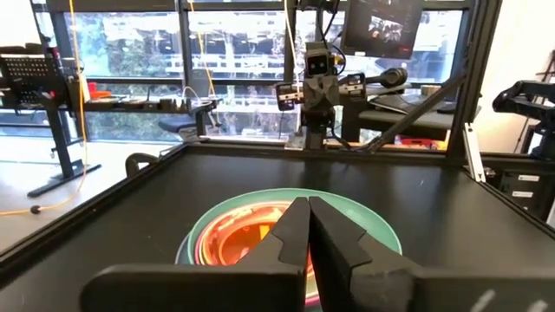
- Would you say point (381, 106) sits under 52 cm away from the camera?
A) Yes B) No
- B)
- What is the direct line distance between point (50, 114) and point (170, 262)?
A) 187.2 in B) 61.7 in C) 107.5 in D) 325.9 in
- C)
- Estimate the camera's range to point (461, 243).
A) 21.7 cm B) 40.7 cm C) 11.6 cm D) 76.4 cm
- B)
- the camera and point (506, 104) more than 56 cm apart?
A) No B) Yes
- B)
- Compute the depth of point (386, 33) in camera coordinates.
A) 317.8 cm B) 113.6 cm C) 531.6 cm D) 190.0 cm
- B)
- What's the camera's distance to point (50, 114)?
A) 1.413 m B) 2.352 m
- B)
